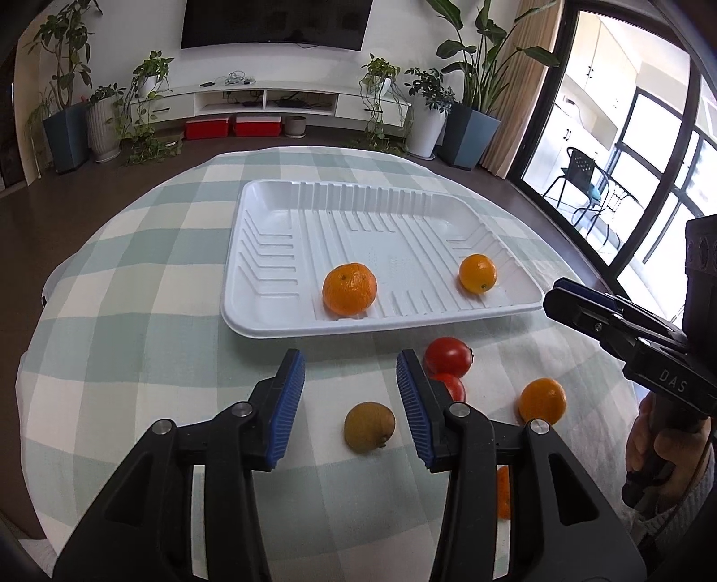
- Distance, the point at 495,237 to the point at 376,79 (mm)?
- 2043 millimetres
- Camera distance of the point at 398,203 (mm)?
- 324 millimetres
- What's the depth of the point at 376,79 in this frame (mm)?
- 1654 millimetres
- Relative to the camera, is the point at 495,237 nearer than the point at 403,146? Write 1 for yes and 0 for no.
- 1
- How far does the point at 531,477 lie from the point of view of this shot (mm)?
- 51 millimetres
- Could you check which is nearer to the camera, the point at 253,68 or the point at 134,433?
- the point at 134,433
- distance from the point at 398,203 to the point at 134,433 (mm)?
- 341 millimetres
